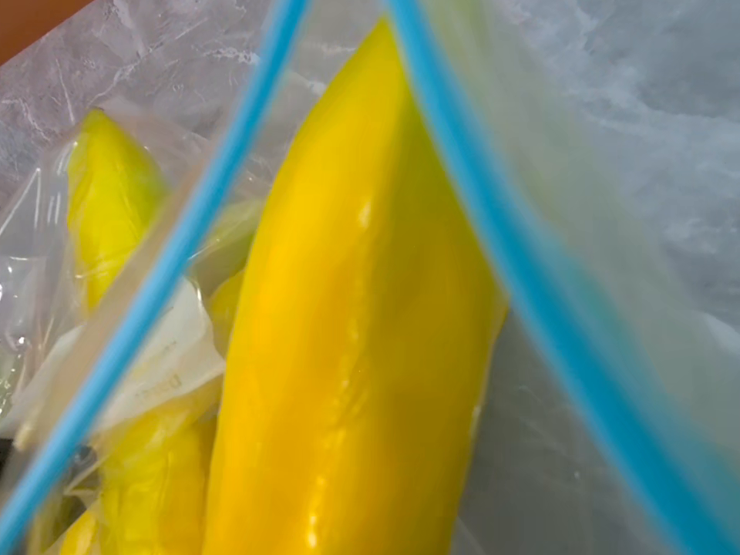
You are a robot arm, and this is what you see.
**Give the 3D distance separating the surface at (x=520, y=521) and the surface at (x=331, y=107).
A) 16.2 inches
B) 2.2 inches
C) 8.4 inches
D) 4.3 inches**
D

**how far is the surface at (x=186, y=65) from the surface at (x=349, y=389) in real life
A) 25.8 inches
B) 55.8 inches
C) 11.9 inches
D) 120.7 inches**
C

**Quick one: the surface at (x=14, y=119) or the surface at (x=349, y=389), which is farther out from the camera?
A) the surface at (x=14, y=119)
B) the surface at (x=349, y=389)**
A

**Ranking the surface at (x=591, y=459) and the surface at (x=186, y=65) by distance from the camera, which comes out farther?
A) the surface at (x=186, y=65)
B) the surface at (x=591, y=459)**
A

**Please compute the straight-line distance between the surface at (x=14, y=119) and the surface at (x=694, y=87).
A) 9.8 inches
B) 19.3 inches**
B

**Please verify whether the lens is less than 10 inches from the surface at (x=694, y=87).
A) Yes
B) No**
A

